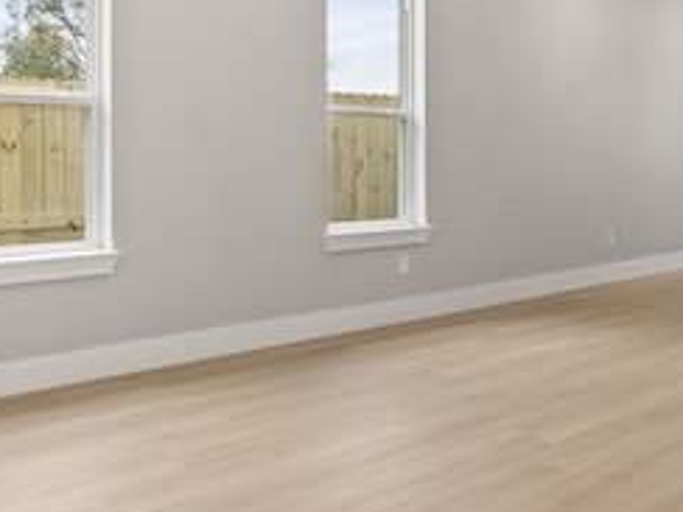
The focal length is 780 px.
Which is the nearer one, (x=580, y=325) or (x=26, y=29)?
(x=26, y=29)

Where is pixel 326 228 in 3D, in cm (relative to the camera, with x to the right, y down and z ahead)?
(-12, -17, 456)

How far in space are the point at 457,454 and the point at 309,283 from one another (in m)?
1.74

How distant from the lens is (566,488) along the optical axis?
2.72m

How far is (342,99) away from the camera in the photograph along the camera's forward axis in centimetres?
471

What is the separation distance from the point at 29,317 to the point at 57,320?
0.46 ft

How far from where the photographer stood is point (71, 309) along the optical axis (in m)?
3.38

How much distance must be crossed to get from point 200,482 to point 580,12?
17.4ft

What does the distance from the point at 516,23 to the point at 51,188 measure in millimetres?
3812

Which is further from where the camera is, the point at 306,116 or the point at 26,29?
the point at 306,116

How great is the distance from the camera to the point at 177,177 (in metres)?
3.76

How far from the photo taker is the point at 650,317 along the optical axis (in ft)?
18.5

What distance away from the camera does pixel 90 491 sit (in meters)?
2.38

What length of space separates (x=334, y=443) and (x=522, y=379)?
1.33 metres

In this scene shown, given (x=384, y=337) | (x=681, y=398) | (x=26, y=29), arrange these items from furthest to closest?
(x=384, y=337), (x=681, y=398), (x=26, y=29)

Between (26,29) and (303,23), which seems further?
(303,23)

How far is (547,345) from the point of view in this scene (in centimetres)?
470

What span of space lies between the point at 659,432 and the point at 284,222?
76.2 inches

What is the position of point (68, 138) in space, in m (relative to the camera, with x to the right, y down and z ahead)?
(-1.27, -0.54, 3.40)

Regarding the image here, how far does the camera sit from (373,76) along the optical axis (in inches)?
194

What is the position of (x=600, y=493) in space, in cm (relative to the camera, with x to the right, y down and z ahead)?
(73, 70, 270)

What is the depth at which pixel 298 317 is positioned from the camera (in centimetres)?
444

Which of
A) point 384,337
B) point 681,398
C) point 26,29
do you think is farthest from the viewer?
point 384,337
